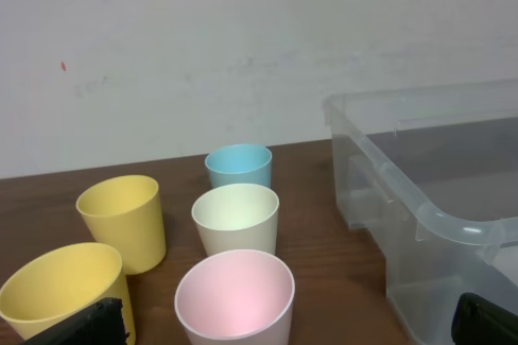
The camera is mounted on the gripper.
[request] The blue bowl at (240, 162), relative to the gripper: left side or right side?
[reply] Left.
[request] Along the gripper's forward direction, how far do the fingertips have left to the blue bowl? (in millimeters)
[reply] 310 mm.
